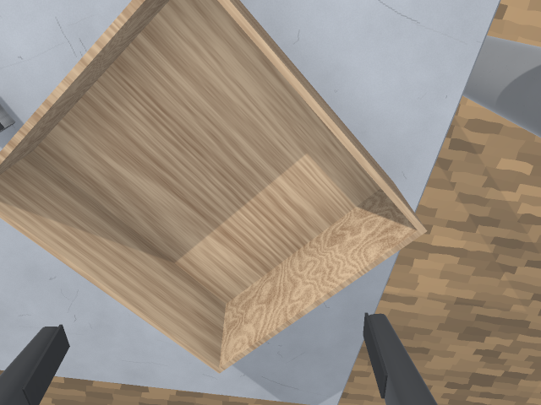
Measured sideways from the fingers, the position of the bin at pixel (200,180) is 2.9 centimeters to the left.
The planar move that aligns the end effector with the spot at pixel (280,119) is 3.0 centimeters to the right and 2.4 centimeters up.
To center on the spot at pixel (82,41), the arm must translate left.
For the fingertips to be even with the bin, the arm must advance 17.7 centimeters.
The spot at pixel (248,306) sits 19.6 centimeters from the gripper's fingertips.
